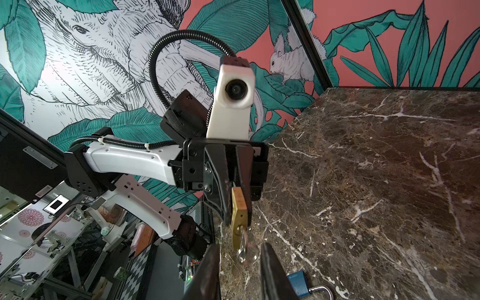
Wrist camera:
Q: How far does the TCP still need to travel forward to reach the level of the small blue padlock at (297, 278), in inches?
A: roughly 4.9 inches
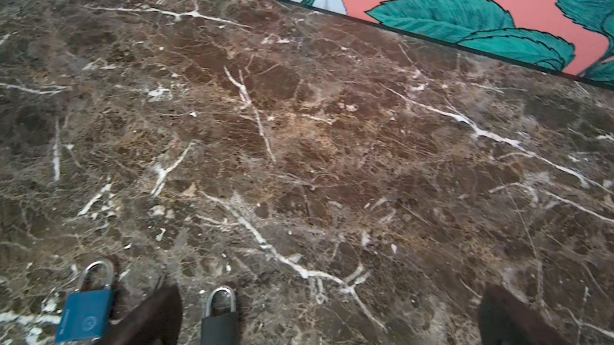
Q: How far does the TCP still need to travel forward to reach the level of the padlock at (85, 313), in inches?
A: roughly 4.2 inches
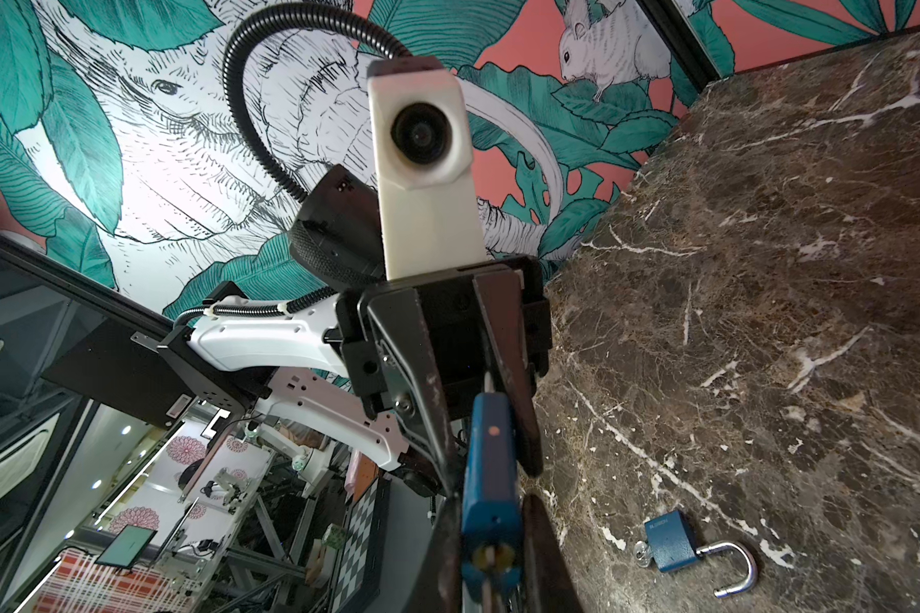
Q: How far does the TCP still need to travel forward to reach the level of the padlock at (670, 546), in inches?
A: roughly 4.5 inches
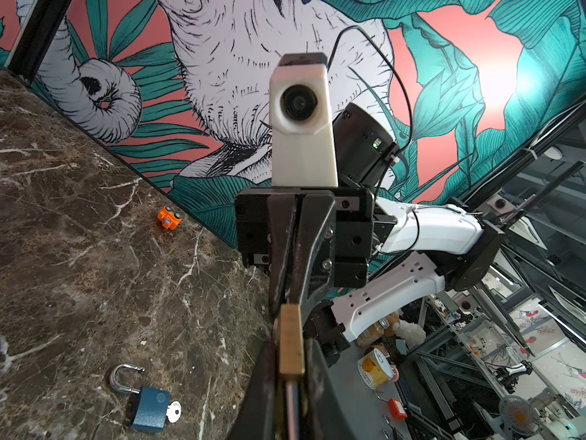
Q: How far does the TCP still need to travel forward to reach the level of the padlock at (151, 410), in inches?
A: roughly 3.8 inches
